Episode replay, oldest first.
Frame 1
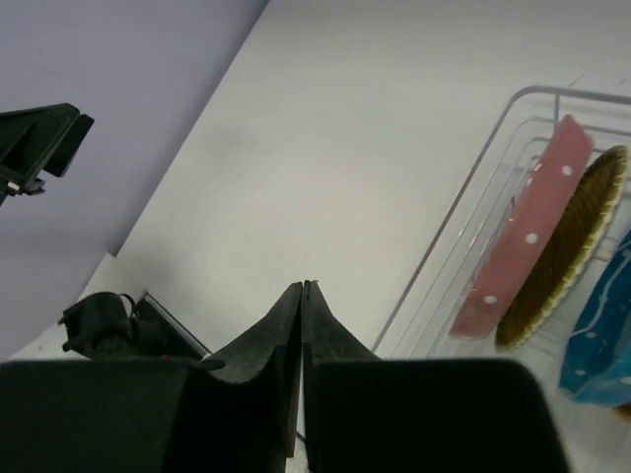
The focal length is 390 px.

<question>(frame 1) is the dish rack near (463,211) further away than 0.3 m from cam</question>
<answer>yes</answer>
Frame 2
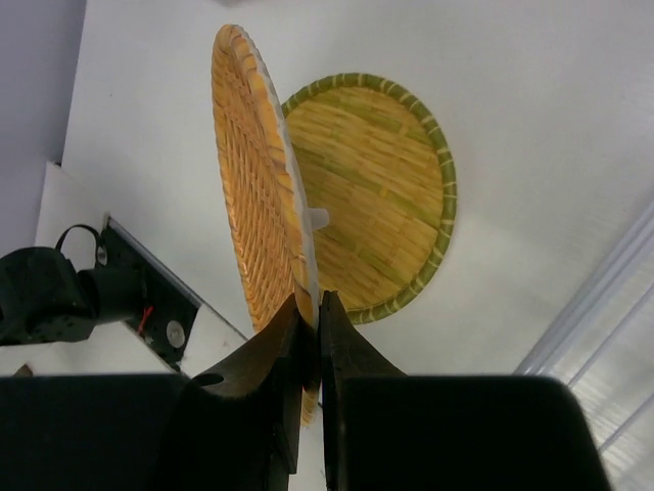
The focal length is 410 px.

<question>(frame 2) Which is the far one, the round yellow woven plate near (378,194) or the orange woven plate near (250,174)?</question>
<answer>the round yellow woven plate</answer>
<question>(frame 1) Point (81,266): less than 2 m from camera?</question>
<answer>yes</answer>
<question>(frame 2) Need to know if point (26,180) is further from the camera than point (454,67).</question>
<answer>yes</answer>
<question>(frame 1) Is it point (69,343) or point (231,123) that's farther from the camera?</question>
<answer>point (231,123)</answer>
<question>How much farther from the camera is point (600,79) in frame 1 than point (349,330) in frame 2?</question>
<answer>0.319 m</answer>
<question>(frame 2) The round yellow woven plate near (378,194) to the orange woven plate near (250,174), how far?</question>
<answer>0.106 m</answer>
